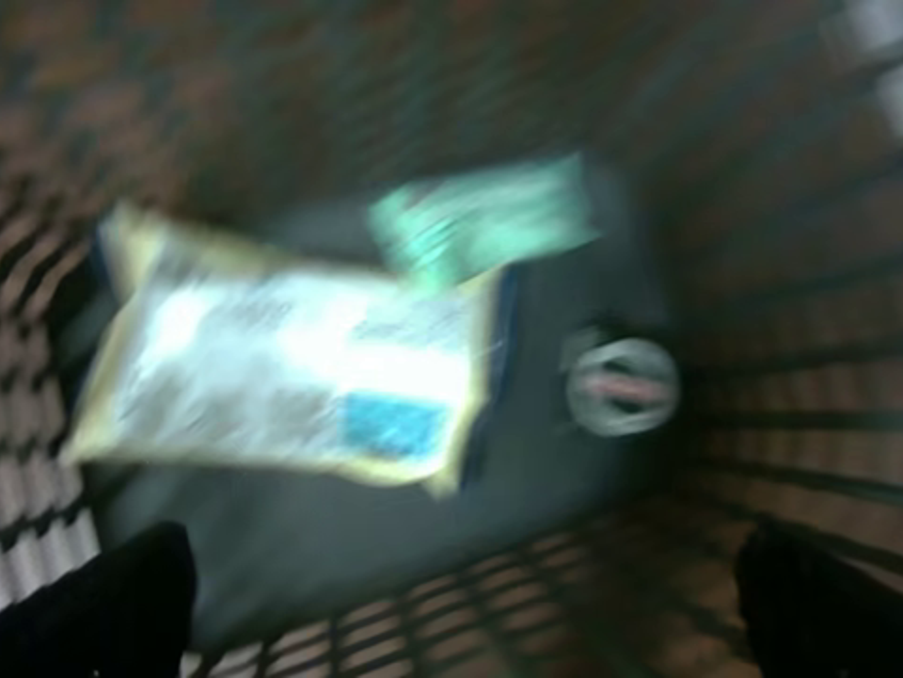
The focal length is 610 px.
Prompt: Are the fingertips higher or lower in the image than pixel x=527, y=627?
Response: higher

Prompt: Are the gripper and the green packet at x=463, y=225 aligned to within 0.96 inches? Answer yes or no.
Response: no

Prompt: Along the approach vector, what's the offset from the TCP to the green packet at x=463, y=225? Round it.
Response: 13 inches

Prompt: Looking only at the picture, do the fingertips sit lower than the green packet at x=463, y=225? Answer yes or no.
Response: yes

